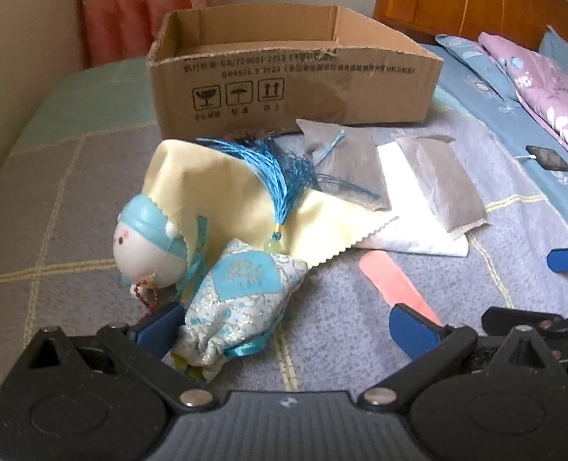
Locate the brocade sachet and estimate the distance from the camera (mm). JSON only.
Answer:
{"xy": [241, 302], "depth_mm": 133}

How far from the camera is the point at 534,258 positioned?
18.5 cm

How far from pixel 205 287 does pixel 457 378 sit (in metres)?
0.107

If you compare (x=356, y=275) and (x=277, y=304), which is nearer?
(x=277, y=304)

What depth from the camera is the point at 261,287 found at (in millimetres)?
140

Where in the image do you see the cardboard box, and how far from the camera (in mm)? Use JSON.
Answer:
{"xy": [292, 80], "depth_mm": 216}

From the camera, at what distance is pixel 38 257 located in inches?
6.33

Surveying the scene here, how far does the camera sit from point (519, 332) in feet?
0.250

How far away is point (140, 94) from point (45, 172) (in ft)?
0.461

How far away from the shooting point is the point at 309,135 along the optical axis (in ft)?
0.721

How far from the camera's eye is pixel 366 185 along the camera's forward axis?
20.0 centimetres

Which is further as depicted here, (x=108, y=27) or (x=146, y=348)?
(x=108, y=27)

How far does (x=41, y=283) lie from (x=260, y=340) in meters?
0.143

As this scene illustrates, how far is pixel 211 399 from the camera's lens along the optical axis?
0.198 feet

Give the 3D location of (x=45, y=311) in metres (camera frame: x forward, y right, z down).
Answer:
(0.140, -0.140, 0.047)

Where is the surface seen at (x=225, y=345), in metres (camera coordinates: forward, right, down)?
(0.127, -0.025, 0.050)

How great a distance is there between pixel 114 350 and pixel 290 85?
0.211 metres

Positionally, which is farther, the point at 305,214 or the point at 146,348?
the point at 305,214

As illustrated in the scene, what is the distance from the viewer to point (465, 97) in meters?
0.668
